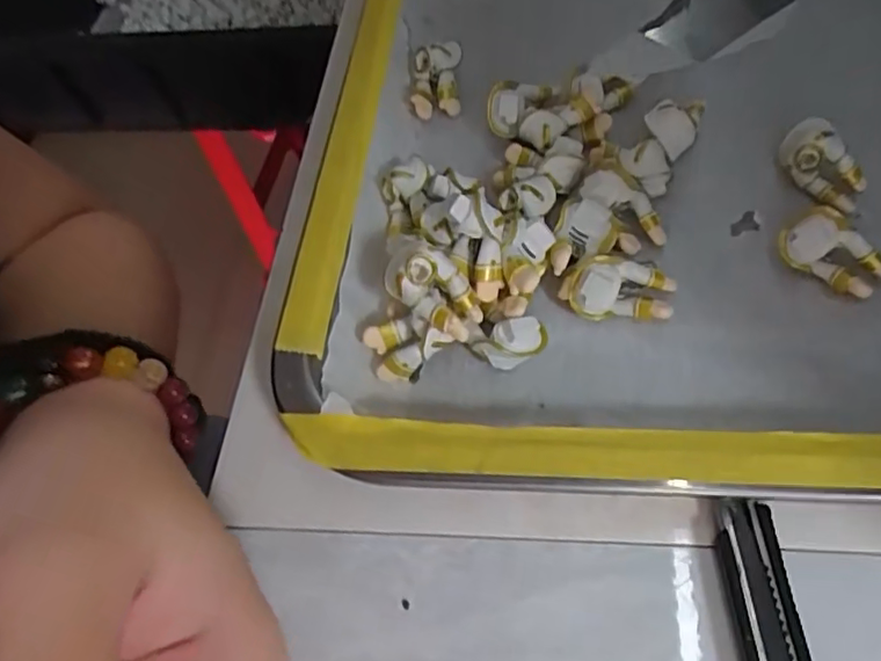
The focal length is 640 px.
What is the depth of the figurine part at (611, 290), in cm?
19.7
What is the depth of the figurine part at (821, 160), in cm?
21.2
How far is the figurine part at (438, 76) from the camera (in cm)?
24.8
